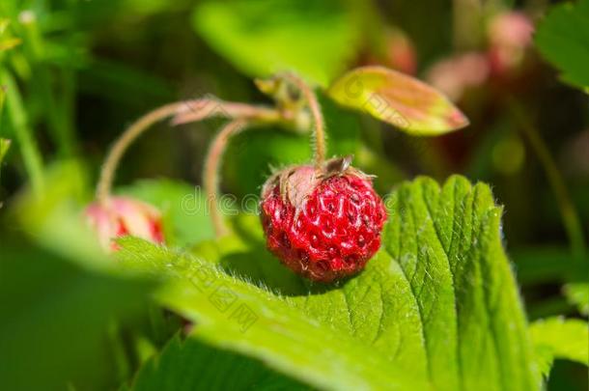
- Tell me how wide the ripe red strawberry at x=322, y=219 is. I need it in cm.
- 1.2 cm.
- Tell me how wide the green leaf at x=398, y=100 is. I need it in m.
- 0.005 m.
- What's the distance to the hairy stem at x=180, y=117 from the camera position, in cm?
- 14.3 cm.
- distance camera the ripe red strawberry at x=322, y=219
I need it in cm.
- 12.2 cm.
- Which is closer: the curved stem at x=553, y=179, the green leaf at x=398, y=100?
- The green leaf.
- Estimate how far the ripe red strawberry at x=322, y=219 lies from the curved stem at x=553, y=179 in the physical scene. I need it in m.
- 0.047 m.
